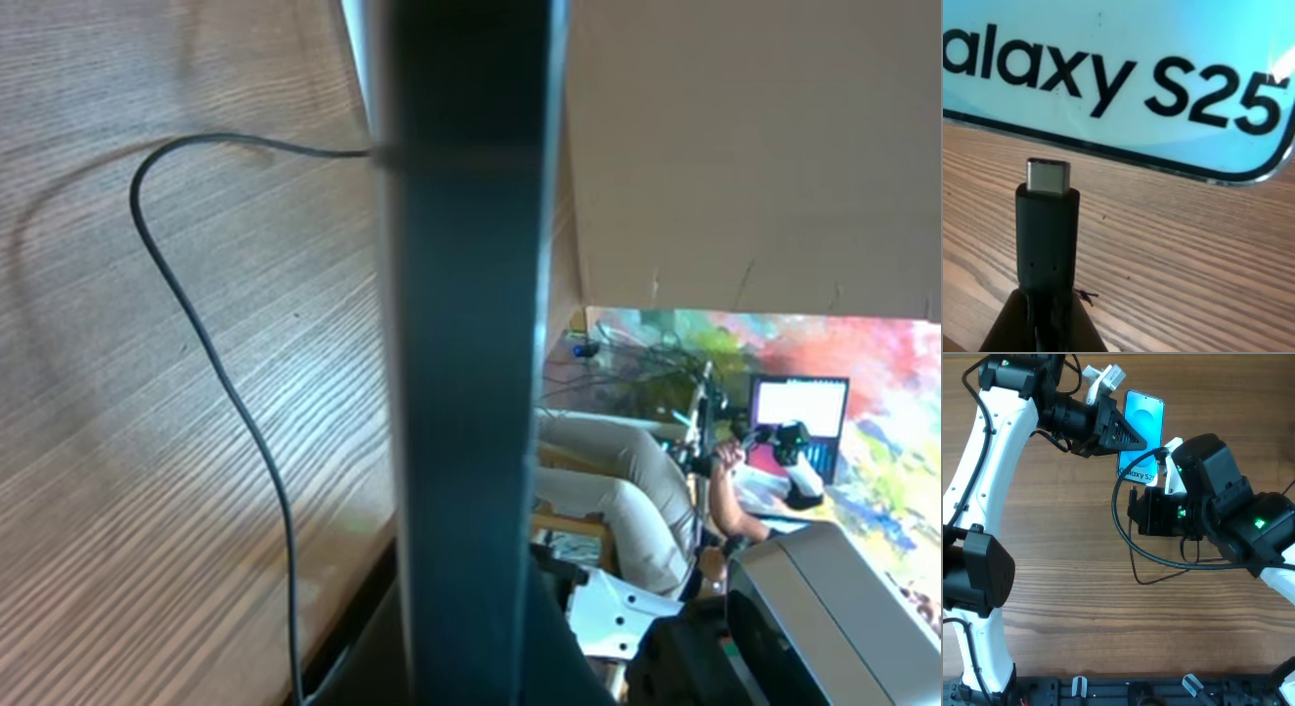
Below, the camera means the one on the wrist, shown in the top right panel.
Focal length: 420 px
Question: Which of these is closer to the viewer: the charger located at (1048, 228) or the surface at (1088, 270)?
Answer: The charger located at (1048, 228).

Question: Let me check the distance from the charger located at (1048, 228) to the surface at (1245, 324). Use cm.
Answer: 26.3 centimetres.

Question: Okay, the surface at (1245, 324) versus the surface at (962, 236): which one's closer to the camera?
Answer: The surface at (1245, 324).

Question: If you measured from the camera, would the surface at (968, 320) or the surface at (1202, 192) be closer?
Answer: The surface at (1202, 192).

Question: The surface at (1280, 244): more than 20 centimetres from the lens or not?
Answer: Yes.

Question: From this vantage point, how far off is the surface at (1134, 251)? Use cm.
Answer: 34.7 centimetres.

